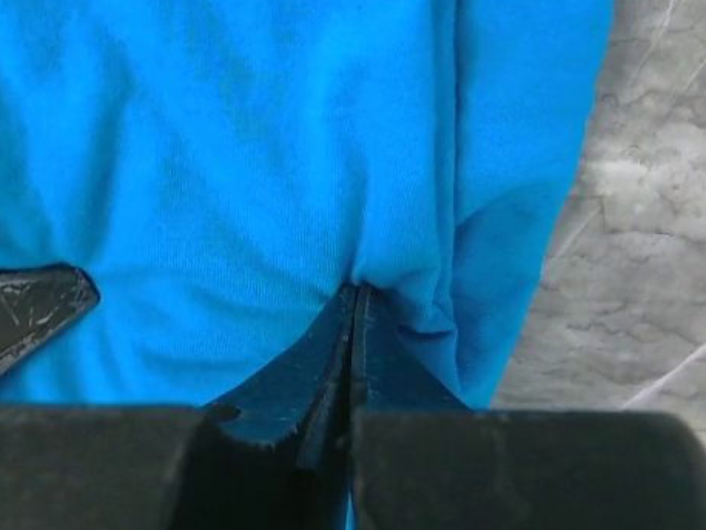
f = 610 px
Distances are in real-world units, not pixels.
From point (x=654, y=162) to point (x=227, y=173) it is 0.09 m.
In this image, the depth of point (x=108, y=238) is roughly 0.15 m.
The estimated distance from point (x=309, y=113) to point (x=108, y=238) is 0.06 m.
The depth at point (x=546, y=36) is 0.11 m.
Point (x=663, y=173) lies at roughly 0.13 m from the camera.
